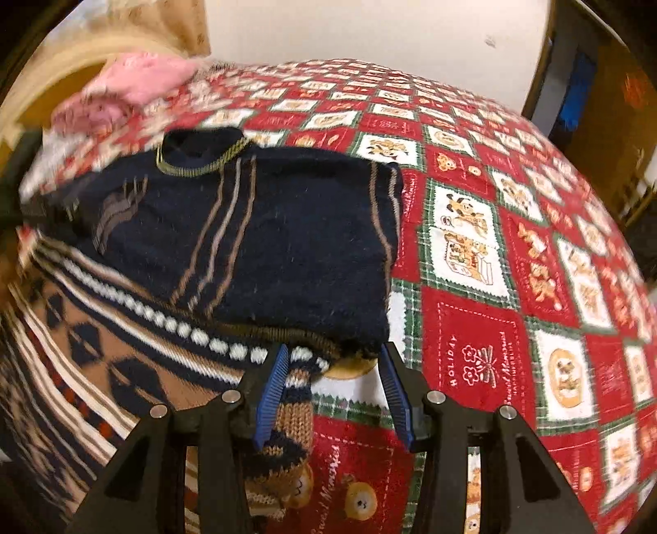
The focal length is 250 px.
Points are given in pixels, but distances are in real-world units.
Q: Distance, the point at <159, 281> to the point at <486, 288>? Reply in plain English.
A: Roughly 10 inches in a straight line.
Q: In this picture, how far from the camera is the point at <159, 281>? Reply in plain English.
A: It's about 6 inches away.
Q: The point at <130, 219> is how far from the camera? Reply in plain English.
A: Looks like 7 inches.
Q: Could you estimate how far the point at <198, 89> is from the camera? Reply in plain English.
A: I'd say 23 inches.
